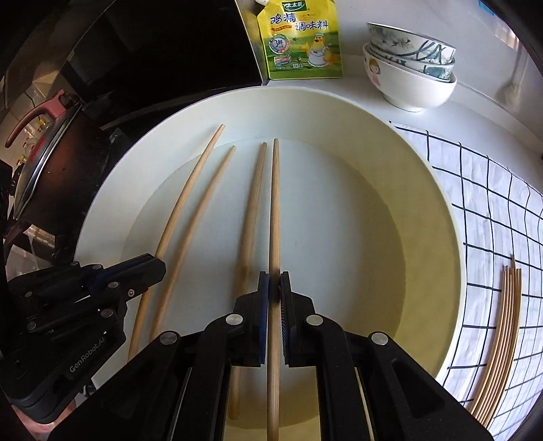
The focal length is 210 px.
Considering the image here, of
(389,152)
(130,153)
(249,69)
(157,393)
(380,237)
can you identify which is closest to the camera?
(157,393)

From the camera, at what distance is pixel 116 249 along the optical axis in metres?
0.175

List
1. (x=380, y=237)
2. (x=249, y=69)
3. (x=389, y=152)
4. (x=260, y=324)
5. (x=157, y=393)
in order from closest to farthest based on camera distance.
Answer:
1. (x=157, y=393)
2. (x=260, y=324)
3. (x=389, y=152)
4. (x=380, y=237)
5. (x=249, y=69)

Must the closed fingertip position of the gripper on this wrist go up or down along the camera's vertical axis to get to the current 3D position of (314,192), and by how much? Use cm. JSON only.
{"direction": "up", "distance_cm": 6.7}

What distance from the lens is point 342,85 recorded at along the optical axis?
0.253 m

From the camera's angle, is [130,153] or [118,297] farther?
[130,153]

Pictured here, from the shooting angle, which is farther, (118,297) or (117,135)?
(117,135)

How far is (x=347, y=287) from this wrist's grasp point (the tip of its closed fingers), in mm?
49

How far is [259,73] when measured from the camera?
0.258m

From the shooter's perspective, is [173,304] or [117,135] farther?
[117,135]

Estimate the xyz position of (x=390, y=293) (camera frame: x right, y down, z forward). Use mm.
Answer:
(81, 42, 121)

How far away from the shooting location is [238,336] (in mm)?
72

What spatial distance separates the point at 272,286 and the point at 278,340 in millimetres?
34

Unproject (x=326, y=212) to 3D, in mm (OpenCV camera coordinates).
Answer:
(40, -14, 153)

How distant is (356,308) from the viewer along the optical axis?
123 mm

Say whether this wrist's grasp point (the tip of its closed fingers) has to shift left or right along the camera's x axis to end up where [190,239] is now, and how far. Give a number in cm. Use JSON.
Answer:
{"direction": "left", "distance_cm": 7.0}

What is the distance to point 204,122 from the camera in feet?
0.575

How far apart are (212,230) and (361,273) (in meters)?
0.119

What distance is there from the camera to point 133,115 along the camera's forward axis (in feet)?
1.210

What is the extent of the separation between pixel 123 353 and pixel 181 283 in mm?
96

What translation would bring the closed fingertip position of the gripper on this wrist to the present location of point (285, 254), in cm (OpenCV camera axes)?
(0.8, -2.0, 1.8)

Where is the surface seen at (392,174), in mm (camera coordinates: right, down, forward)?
(82, -39, 123)

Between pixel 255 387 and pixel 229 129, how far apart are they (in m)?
0.222

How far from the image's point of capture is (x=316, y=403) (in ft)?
0.336

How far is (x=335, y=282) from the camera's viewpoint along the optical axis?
0.133 m

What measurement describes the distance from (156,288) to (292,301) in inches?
4.93

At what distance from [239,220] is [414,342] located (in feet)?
0.496
